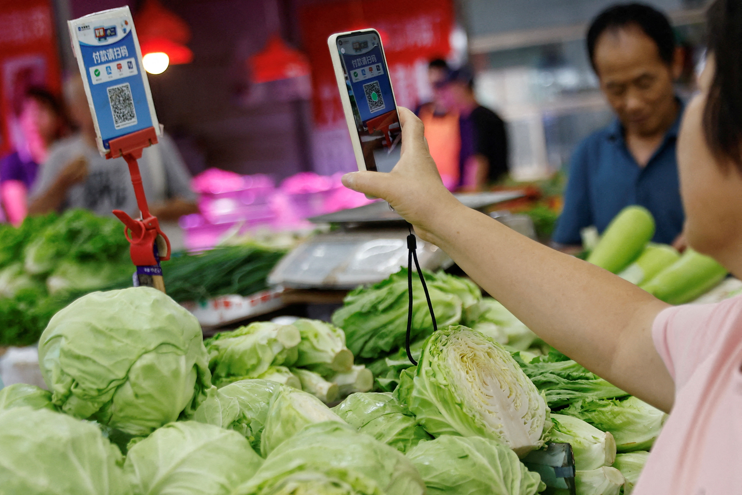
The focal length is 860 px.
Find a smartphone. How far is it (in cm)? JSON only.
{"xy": [367, 98], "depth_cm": 91.8}
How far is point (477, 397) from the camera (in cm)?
86.7
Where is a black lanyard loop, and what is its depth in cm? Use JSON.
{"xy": [422, 279], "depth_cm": 95.3}
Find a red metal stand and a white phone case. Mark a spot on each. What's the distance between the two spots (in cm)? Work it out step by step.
Red metal stand: pixel (148, 223), depth ≈ 103.1 cm
White phone case: pixel (345, 90), depth ≈ 89.7 cm
Offset across the image ≈ 27.4 cm
Depth offset = 103.1 − 89.7 = 13.4 cm
Total distance = √(offset across the image² + depth offset²) = √(27.4² + 13.4²) = 30.5 cm
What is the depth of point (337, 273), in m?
1.542
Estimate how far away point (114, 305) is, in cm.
83.7
